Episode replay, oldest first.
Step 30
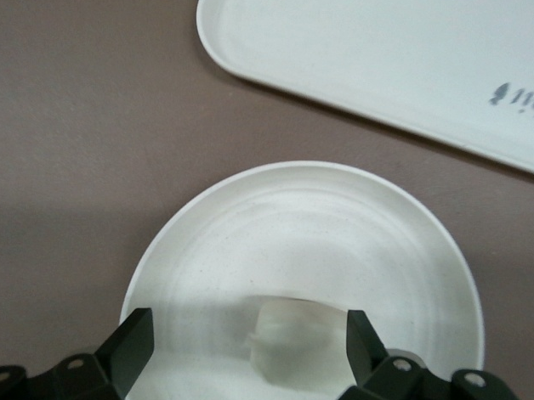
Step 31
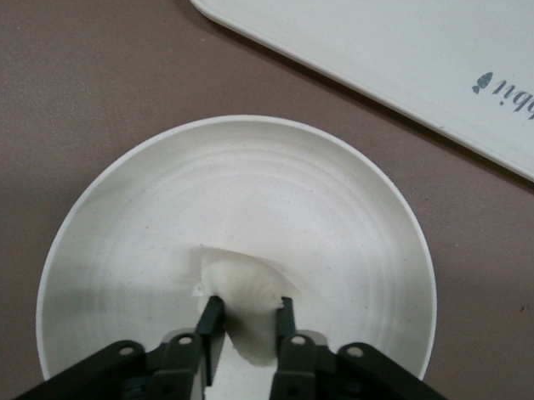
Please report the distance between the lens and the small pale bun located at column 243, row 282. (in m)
0.156 meters
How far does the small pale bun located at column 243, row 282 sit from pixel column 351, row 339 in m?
0.076 meters
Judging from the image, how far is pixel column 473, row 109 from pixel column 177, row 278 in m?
0.193 meters
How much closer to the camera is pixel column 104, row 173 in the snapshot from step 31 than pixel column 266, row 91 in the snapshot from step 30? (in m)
0.049 meters
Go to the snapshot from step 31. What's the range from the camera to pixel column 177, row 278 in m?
0.175 meters
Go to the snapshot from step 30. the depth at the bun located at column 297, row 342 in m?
0.188 meters
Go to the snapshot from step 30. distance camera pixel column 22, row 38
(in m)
0.198 meters
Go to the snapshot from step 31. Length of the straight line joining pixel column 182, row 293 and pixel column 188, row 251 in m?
0.022 meters
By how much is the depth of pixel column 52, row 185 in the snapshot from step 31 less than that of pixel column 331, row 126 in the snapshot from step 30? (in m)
0.032 meters
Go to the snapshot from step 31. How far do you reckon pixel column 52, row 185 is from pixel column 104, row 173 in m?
0.041 meters
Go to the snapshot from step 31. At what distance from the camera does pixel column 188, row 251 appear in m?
0.175 meters
